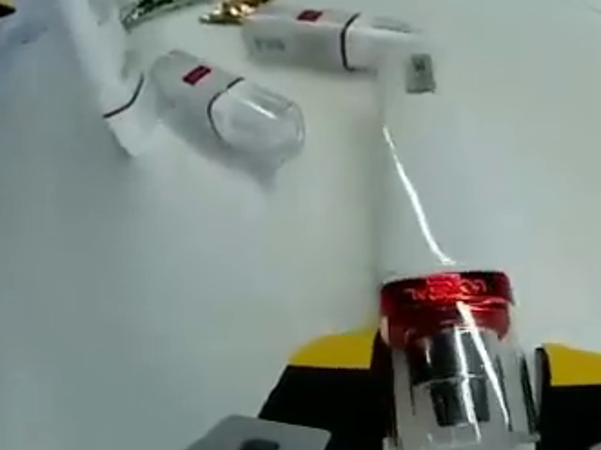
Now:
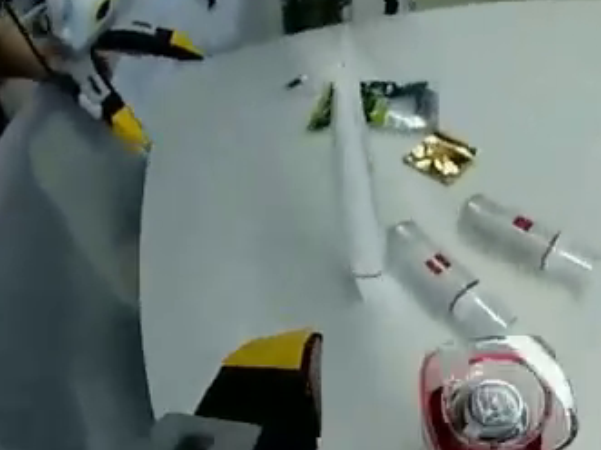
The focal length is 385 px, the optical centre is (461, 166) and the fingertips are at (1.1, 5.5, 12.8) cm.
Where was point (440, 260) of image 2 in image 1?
[200, 70]
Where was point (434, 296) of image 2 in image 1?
[202, 121]
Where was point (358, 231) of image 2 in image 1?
[92, 59]
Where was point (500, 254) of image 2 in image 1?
[297, 66]
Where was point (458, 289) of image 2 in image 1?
[216, 92]
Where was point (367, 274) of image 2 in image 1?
[115, 109]
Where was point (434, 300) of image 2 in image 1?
[204, 128]
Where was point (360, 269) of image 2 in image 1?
[106, 105]
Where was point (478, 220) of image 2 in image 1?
[258, 30]
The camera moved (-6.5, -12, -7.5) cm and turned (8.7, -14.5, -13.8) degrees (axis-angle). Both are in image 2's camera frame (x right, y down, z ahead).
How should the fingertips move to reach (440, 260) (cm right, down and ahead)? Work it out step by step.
In image 1: (200, 70)
Lens distortion: too large to triangulate
Depth by eye ≈ 28.1 cm
Right of the camera ≈ -1.6 cm
Down from the camera ≈ 7.0 cm
Offset = (right, down, depth) - fingertips = (-1.6, 7.0, 28.1) - (1.1, 5.5, 12.8) = (-2.7, 1.5, 15.3) cm
If I closed now, would that point be between the fingertips? no
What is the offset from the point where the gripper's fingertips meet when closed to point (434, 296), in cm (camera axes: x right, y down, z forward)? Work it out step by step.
In image 1: (202, 121)
Lens distortion: too large to triangulate
Depth by eye ≈ 27.3 cm
Right of the camera ≈ -2.0 cm
Down from the camera ≈ 9.7 cm
Offset = (right, down, depth) - fingertips = (-2.0, 9.7, 27.3) - (1.1, 5.5, 12.8) = (-3.1, 4.2, 14.5) cm
If I closed now, would that point be between the fingertips? no
